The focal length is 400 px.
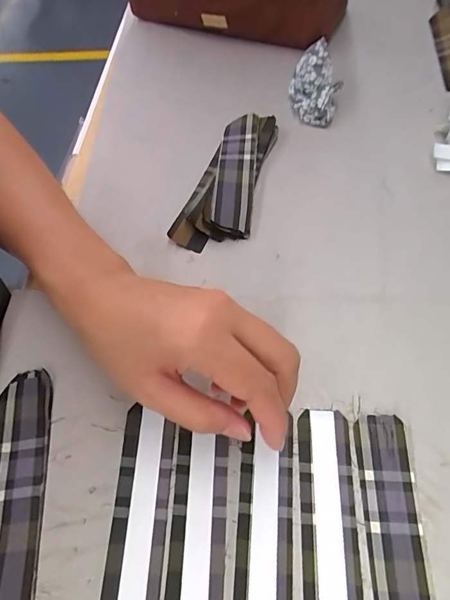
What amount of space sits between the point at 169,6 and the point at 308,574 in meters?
0.531

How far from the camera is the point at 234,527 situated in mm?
233

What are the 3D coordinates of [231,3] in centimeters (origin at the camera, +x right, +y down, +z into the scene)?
(0.6, -29.7, 40.4)

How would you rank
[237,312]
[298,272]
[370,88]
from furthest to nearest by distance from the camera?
[370,88], [298,272], [237,312]

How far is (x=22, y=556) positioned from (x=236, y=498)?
4.88 inches

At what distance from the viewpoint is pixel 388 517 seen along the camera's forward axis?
0.232 m

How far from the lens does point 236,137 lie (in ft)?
1.230

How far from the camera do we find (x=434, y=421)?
10.07 inches

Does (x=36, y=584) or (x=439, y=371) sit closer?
(x=36, y=584)

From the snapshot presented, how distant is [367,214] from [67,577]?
317 mm

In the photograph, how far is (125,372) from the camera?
202mm

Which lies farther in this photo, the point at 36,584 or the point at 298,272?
the point at 298,272

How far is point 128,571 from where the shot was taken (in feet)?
0.738

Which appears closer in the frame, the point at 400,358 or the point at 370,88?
the point at 400,358

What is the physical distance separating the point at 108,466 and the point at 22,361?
9.6 cm

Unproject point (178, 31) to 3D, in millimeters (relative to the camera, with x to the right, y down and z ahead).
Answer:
(-55, -317, 476)

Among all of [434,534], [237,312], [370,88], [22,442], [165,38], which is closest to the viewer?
[237,312]

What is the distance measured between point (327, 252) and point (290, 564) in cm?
21.2

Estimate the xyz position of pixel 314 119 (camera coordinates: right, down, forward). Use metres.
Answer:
(0.087, -0.175, 0.391)

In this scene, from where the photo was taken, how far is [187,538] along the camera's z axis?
0.759 ft

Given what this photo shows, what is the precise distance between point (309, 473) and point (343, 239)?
0.579 feet

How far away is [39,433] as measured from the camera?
0.256m

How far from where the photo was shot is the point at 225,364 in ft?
0.620
